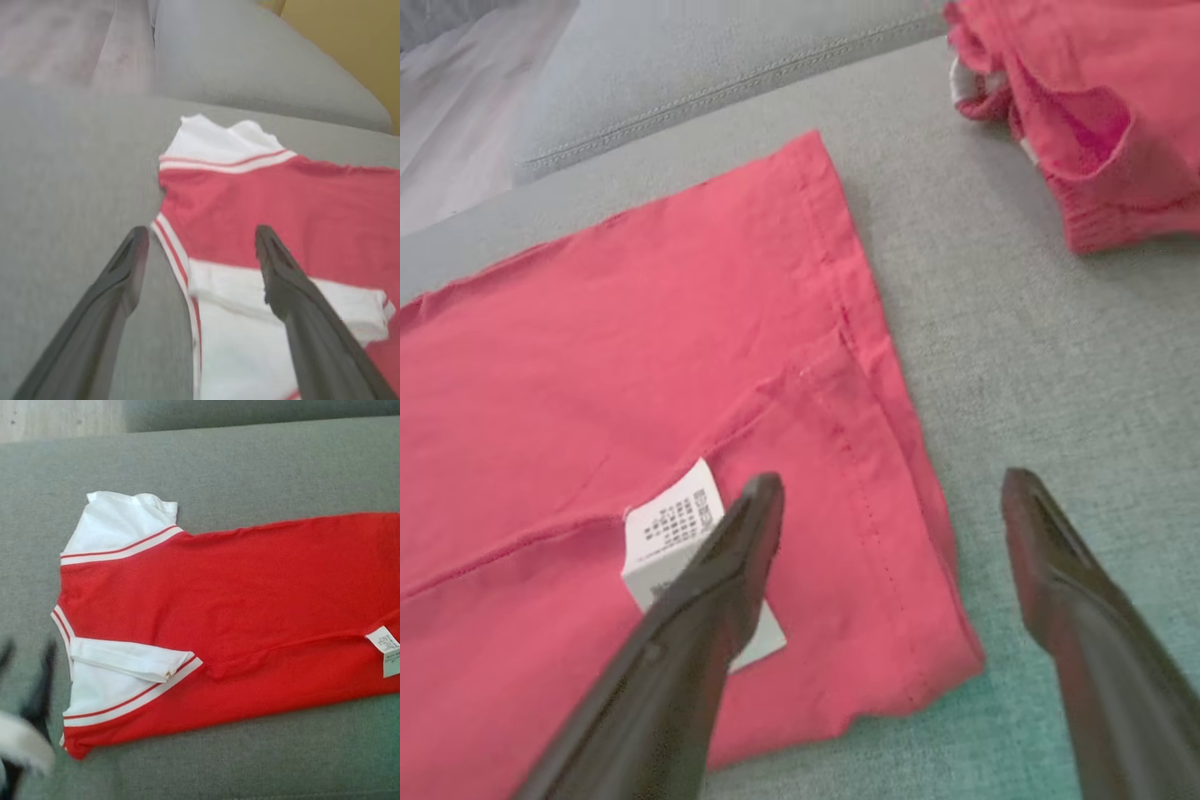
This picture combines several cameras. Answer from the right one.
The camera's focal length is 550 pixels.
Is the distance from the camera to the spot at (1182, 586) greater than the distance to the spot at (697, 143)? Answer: no
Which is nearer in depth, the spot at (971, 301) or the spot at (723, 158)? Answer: the spot at (971, 301)
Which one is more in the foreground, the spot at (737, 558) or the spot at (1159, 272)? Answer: the spot at (737, 558)
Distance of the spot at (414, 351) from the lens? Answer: 262 mm
